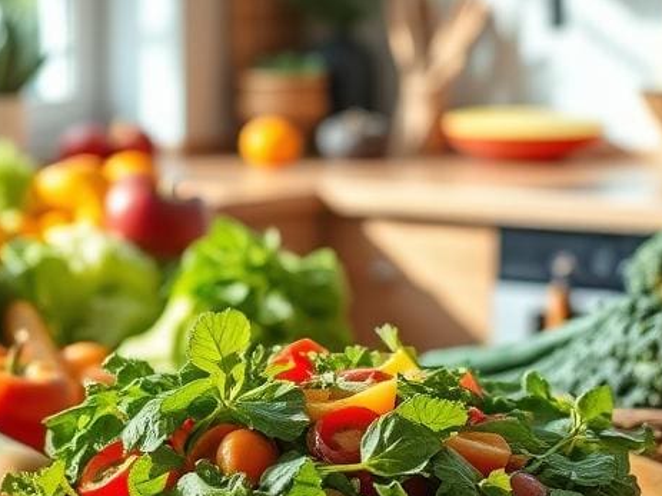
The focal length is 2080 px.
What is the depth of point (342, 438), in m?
1.21
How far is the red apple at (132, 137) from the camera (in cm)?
396.9
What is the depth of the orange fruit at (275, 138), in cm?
421.1
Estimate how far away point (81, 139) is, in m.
3.90
